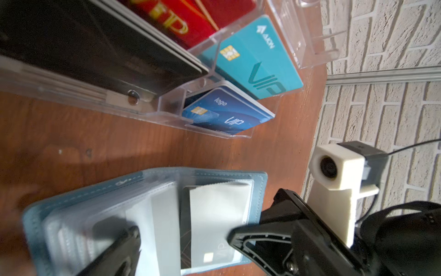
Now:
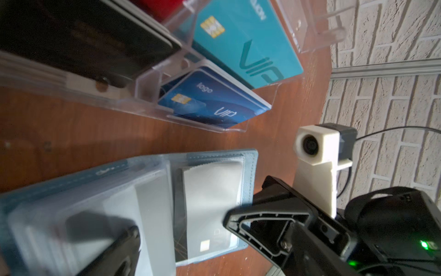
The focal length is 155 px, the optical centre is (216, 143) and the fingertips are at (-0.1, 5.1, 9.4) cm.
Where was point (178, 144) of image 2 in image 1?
[191, 151]
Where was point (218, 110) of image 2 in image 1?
[228, 119]
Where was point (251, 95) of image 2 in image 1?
[259, 106]
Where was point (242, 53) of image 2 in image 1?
[252, 71]
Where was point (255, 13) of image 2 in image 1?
[266, 43]
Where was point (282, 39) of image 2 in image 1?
[286, 60]
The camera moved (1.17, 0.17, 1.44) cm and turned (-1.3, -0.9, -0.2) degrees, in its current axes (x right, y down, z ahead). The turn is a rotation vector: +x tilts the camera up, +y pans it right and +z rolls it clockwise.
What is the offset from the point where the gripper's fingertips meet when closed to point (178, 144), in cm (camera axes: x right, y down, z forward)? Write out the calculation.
Match in image 1: (191, 151)
Lens distortion: small
With the camera's turn undone = (191, 151) rotated by (1.3, 0.9, 0.2) degrees = (193, 147)
Parallax in x = 193 − 178 = 15 px
Pixels from centre = 193 − 216 = -23 px
Depth = (focal length × move right − pixels from centre × move ahead) ÷ parallax = (155 × 1.17 − (-23) × 1.44) ÷ 15 = (181.35 − (-33.12)) ÷ 15 = 214.47 ÷ 15 = 14.3 cm
Right of the camera = (x − centre x) × depth ÷ focal length = (178 − 216) × 14.3 ÷ 155 = -3.5 cm
Down from the camera = (y − centre y) × depth ÷ focal length = (144 − 143) × 14.3 ÷ 155 = 0.1 cm
Offset = (right, down, depth) − fingertips = (-3.5, 0.1, 14.3) − (-0.1, 5.1, 9.4) = (-3.4, -5.0, 4.9) cm
Would closing now pinch that exact spot? no
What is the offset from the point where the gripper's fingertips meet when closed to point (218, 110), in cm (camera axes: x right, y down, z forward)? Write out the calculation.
Match in image 1: (228, 119)
Lens distortion: small
With the camera's turn undone = (228, 119) rotated by (1.3, 0.9, 0.2) degrees = (231, 115)
Parallax in x = 231 − 218 = 13 px
Pixels from centre = 231 − 216 = 15 px
Depth = (focal length × move right − pixels from centre × move ahead) ÷ parallax = (155 × 1.17 − 15 × 1.44) ÷ 13 = (181.35 − 21.6) ÷ 13 = 159.75 ÷ 13 = 12.3 cm
Right of the camera ≈ 0.2 cm
Down from the camera ≈ -2.4 cm
Offset = (right, down, depth) − fingertips = (0.2, -2.4, 12.3) − (-0.1, 5.1, 9.4) = (0.3, -7.5, 2.9) cm
Would closing now pinch that exact spot? no
